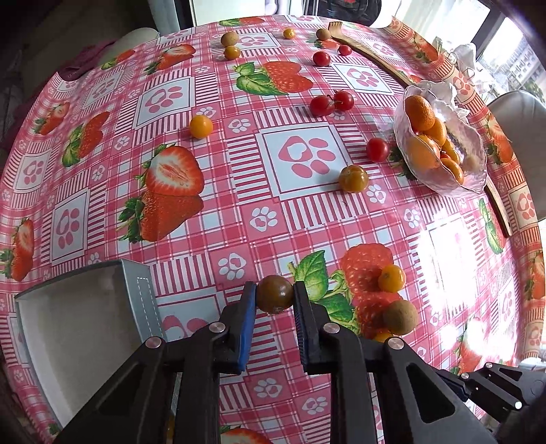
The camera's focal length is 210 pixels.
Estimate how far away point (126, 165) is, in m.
0.160
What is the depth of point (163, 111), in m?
0.175
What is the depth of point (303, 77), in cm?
19.9
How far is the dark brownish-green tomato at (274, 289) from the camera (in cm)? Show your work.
True size ~ 2.3 cm
Edges: (274, 274), (274, 314)
Apparent size = 314 - 274 = 40 px
Depth = focal length * true size / apparent size = 210 * 2.3 / 40 = 12.1 cm
